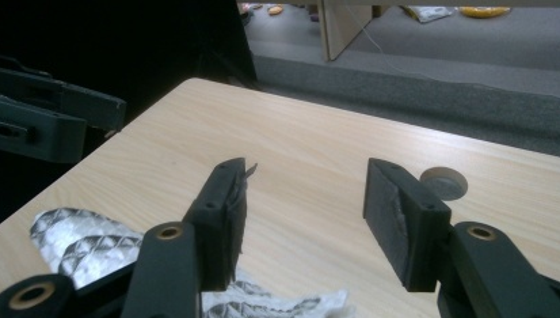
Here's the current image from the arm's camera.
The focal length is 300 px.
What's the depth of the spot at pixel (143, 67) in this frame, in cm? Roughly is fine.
Its depth is about 126 centimeters.
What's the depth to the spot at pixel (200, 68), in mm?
1507 millimeters.
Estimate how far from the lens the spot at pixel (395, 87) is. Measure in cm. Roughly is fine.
It's 150 centimeters away.
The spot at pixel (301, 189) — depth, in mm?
I'd estimate 376 millimeters.
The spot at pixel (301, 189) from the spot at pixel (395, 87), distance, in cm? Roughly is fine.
Looks like 131 centimeters.
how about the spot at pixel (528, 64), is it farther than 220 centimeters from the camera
no
